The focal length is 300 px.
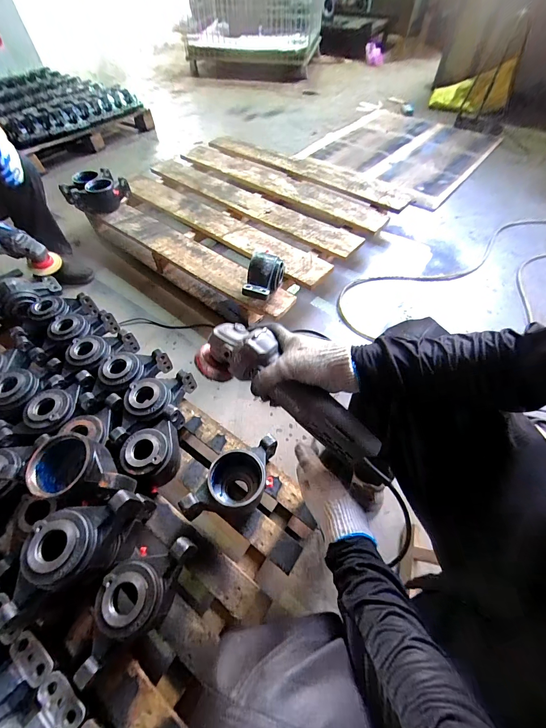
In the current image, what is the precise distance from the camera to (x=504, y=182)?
1562 mm

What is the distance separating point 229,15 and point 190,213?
1.505 metres

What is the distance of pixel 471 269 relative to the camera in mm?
1196

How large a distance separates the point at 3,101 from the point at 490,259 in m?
2.363

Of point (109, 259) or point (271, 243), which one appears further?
point (109, 259)

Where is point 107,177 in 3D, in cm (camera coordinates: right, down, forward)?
(-64.5, -72.9, 117.8)

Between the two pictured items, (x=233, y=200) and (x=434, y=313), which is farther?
(x=233, y=200)

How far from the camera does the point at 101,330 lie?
0.861 m

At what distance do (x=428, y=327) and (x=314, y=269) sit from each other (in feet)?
2.116

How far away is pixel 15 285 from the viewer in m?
0.871

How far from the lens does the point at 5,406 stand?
0.706m

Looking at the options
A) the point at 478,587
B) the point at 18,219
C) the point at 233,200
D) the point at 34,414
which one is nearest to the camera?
the point at 478,587

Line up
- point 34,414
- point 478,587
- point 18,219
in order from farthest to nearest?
point 18,219 → point 34,414 → point 478,587

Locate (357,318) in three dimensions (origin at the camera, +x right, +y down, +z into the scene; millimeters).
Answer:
(305, -165, 1088)

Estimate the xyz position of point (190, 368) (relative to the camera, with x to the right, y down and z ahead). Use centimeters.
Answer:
(-26.6, 1.4, 98.0)

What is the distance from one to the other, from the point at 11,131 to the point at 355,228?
166.4 cm

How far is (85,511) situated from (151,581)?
16.5 centimetres

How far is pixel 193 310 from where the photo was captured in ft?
3.605

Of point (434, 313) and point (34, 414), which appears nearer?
point (34, 414)

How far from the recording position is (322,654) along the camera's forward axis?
0.280 m

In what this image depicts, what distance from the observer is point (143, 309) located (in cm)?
109.5

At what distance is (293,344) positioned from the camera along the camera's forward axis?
0.397 m

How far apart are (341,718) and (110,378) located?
0.703m
